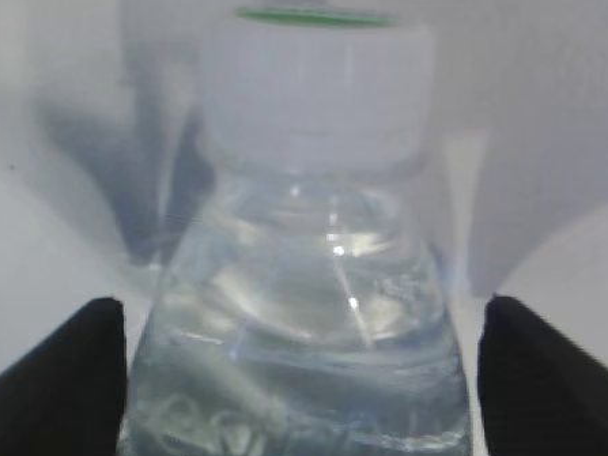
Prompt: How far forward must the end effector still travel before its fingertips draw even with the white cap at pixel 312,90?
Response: 1.5 centimeters

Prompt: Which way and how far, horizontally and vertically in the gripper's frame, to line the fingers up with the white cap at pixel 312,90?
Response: 0.1 centimeters right / 4.3 centimeters up

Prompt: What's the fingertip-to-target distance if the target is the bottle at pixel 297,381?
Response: 0.9 centimeters

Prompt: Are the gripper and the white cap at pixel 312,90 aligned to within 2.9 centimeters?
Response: No

